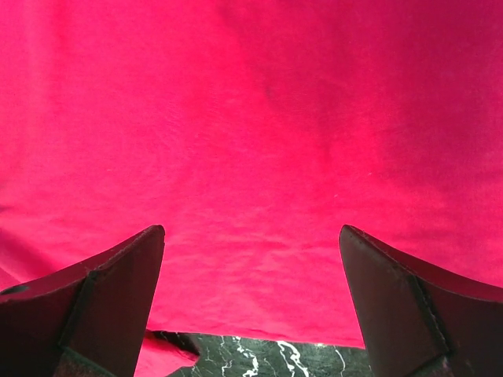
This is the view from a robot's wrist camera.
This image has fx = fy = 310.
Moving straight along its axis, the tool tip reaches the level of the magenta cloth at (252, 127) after 0.067 m.
